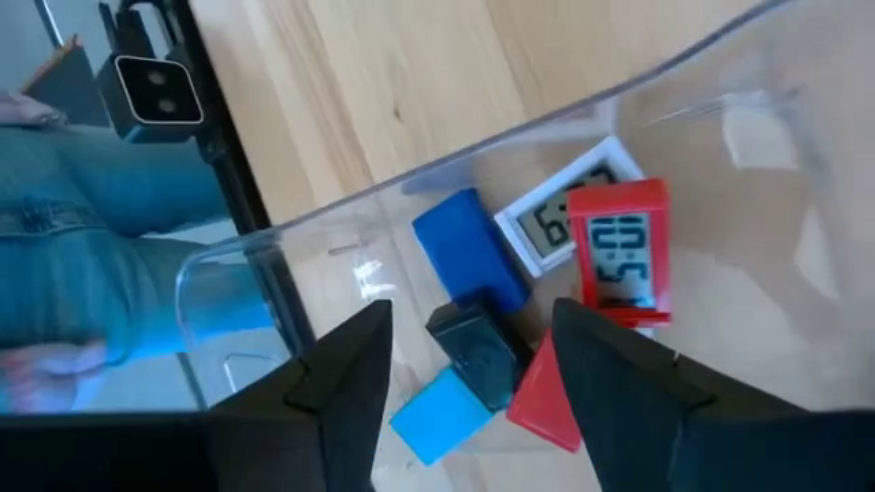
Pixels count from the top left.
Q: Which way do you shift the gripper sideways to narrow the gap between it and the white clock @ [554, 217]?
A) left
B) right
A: B) right
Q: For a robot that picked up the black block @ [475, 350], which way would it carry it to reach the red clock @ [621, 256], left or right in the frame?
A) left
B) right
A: B) right
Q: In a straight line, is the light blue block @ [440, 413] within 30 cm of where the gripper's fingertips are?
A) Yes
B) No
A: A) Yes
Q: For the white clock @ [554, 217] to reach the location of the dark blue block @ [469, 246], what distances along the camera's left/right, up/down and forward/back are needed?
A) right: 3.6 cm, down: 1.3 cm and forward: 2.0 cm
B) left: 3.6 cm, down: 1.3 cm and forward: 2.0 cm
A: B) left: 3.6 cm, down: 1.3 cm and forward: 2.0 cm
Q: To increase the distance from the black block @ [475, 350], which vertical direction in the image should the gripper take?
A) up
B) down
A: A) up
